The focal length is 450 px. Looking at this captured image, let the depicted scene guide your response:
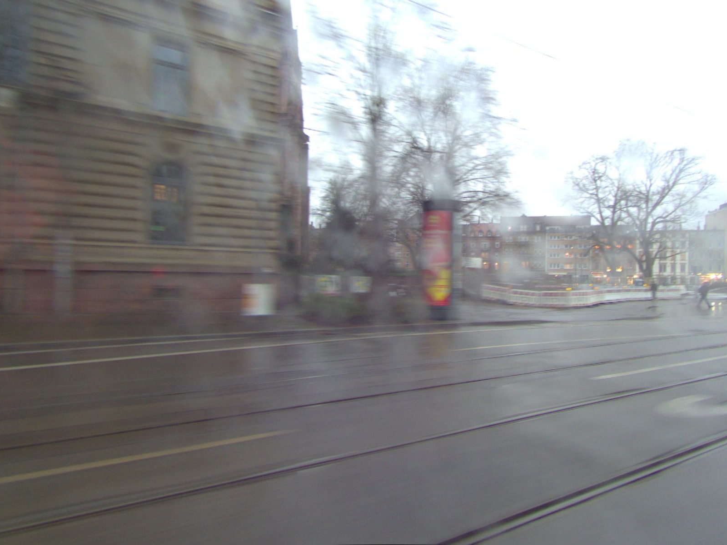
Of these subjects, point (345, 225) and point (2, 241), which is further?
point (345, 225)

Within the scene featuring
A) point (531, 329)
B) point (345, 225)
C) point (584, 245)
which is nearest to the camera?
point (345, 225)

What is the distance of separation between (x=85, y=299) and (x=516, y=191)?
3053cm

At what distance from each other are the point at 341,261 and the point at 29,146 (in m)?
14.1

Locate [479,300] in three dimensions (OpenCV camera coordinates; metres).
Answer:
(8.26, 1.93, 31.42)

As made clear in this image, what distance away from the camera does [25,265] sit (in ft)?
49.6

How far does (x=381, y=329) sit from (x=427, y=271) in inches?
143

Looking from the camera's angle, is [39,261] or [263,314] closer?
[263,314]

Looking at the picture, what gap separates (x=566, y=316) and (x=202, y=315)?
75.0 ft

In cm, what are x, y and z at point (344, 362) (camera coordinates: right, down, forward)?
(-57, 268, 1394)

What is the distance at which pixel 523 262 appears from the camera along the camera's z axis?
3045 centimetres

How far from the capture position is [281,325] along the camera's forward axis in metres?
14.3

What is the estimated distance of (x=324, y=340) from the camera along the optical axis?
14152mm

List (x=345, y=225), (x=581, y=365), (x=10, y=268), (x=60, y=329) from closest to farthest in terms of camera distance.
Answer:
(x=581, y=365) < (x=60, y=329) < (x=10, y=268) < (x=345, y=225)

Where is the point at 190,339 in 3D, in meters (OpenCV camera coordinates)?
(-4.32, 1.61, 11.56)

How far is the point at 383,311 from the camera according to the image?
15.5 meters

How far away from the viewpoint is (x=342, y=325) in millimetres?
13805

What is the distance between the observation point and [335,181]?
81.2 feet

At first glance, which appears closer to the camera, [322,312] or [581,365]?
[581,365]

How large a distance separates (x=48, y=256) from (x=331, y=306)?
9595mm

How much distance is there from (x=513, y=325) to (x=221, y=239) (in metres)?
20.6

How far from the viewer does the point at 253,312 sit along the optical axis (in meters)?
12.9

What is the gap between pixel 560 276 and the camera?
2913 centimetres
